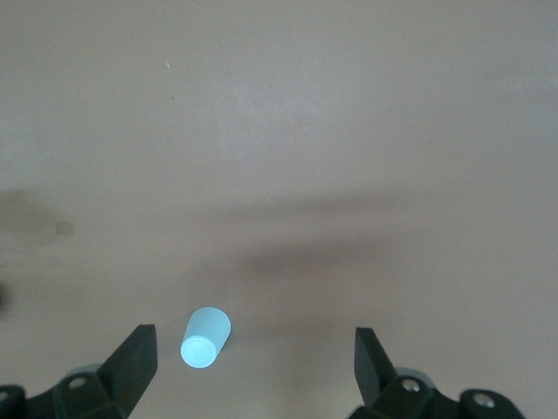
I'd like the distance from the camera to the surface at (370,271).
58.4 centimetres.
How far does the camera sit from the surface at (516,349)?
61.2 centimetres.
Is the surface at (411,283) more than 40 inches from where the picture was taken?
No.
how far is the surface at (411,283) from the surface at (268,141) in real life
34.7 centimetres.
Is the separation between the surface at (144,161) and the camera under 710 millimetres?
Yes.
